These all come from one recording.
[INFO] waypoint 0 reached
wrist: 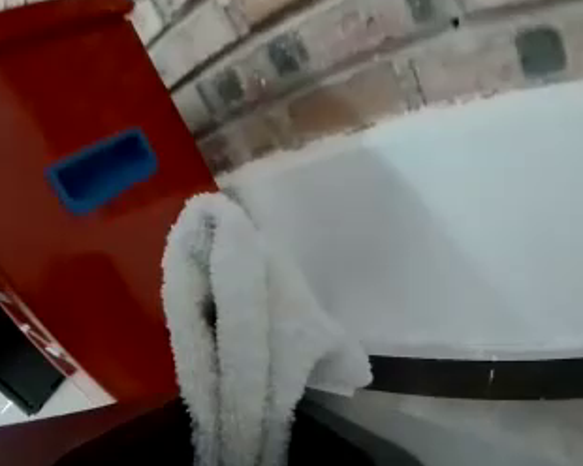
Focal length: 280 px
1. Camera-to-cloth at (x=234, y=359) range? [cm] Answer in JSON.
{"estimate_cm": 7.3}
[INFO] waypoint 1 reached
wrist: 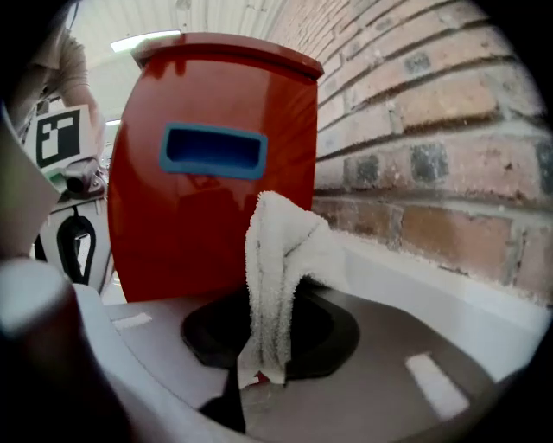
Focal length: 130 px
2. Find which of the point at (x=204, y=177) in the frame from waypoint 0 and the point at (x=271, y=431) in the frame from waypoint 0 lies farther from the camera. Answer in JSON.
{"estimate": "point at (x=204, y=177) in the frame from waypoint 0"}
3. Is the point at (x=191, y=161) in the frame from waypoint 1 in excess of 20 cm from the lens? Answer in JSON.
{"estimate": false}
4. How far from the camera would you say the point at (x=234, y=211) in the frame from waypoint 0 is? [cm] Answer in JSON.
{"estimate_cm": 8.6}
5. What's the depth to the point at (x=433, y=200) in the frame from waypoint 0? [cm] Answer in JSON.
{"estimate_cm": 23.6}
